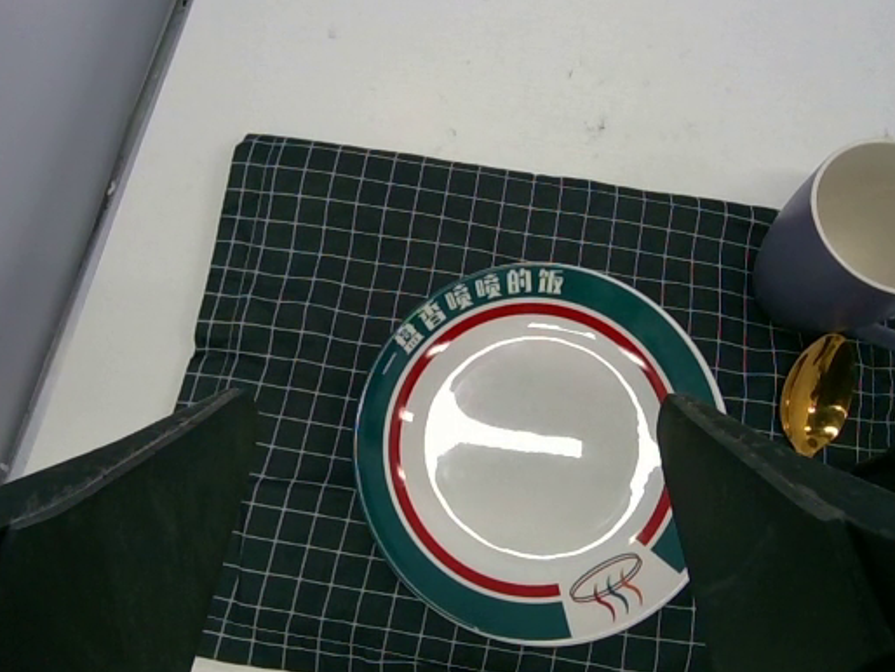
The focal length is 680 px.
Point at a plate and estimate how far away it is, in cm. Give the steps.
Position in the image: (511, 477)
Edge pixels: (493, 636), (571, 266)
Size in pixels = sqrt((571 - 493)**2 + (636 - 266)**2) = 378 px
True size ~ 19.6 cm
Distance = focal length * true size / size in pixels = 680 * 19.6 / 378 = 35.3 cm
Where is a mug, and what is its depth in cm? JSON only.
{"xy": [874, 239], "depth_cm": 35.1}
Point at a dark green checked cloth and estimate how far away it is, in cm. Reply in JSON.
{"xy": [340, 237], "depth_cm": 39.9}
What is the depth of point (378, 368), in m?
0.36
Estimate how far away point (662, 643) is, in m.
0.34
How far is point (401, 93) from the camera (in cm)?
43.6
